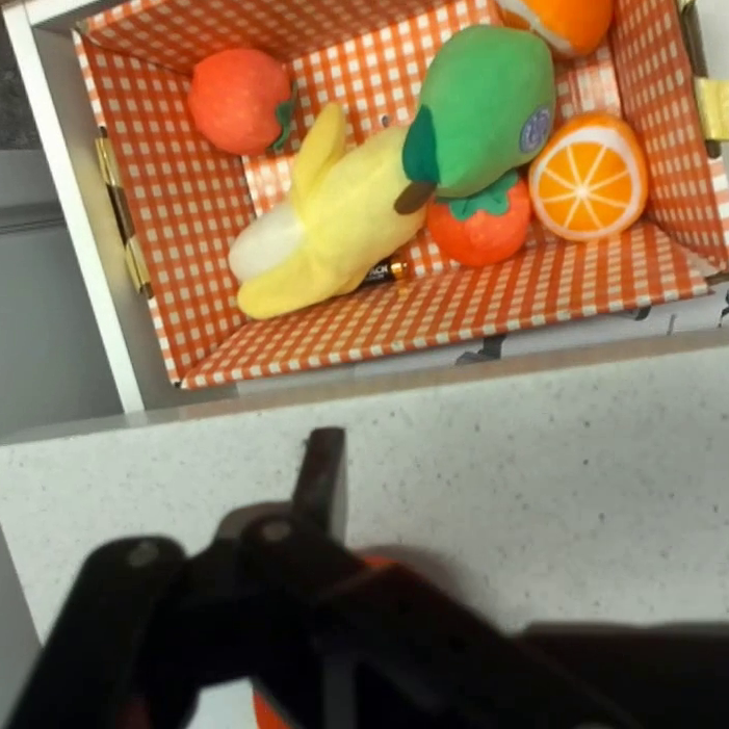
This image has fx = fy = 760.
Would you mind estimating how wide the green fruit at (x=486, y=106) is?
a: 2.5 in
b: 1.6 in
c: 0.6 in
d: 1.0 in
a: 2.5 in
the depth at the green fruit at (x=486, y=106)?
a: 6.7 in
b: 3.4 in
c: 26.0 in
d: 13.2 in
d: 13.2 in
Tell me how far into the scene the banana at (x=335, y=226) sits, measured from the camera.
a: 32.2 in
b: 7.1 in
c: 15.2 in
c: 15.2 in
Is it the red-checkered box at (x=170, y=241) or the counter at (x=586, y=396) that's farther from the camera?
a: the counter
b: the red-checkered box
b: the red-checkered box
